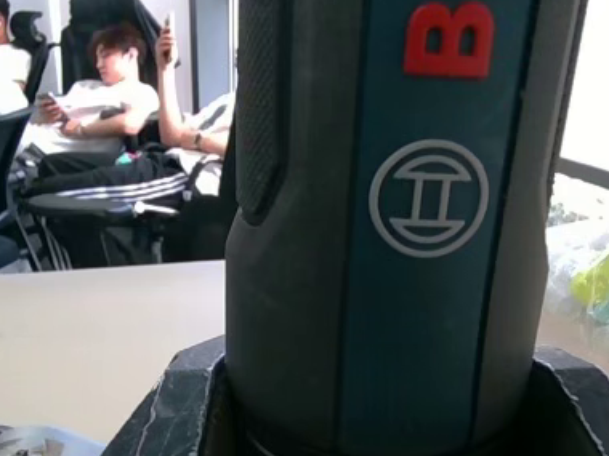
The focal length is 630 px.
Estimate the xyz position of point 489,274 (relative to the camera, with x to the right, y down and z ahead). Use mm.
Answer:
(19, 5, 62)

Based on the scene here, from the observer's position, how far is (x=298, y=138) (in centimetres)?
6.1

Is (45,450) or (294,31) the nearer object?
(294,31)

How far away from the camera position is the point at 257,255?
6.6 cm

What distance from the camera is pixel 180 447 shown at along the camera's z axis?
0.06 m

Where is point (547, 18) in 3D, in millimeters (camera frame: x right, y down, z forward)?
(22, -19, 59)

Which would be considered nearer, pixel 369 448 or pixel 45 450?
pixel 369 448

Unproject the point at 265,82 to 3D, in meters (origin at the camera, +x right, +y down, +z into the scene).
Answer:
(-0.004, -0.014, 0.063)

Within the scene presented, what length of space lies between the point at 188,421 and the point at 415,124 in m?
0.04

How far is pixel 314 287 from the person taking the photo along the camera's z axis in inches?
2.48

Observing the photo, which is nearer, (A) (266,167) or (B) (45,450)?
(A) (266,167)

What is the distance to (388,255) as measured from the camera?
0.06m

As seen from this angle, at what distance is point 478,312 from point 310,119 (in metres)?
0.03

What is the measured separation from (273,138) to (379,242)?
0.01m

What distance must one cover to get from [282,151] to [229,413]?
1.33 inches

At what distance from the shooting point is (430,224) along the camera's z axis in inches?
2.37

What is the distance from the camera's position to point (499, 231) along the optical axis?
0.06m

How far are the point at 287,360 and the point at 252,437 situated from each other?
0.045 feet

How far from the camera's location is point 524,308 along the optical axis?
0.07m

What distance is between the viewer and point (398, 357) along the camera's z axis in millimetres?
63
